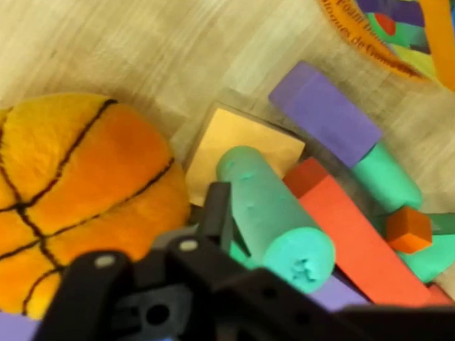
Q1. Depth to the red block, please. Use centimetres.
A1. It's about 32.3 centimetres away.

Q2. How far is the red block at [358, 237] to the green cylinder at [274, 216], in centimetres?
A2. Around 10.9 centimetres.

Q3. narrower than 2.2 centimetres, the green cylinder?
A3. no

